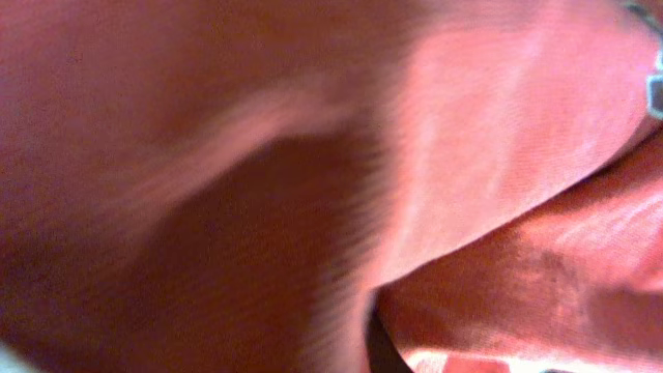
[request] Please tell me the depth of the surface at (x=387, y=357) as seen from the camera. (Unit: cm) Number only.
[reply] 5.9
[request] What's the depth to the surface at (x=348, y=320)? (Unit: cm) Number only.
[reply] 6.3
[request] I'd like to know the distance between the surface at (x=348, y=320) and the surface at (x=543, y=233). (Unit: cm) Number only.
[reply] 6.4
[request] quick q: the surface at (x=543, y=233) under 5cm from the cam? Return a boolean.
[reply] False
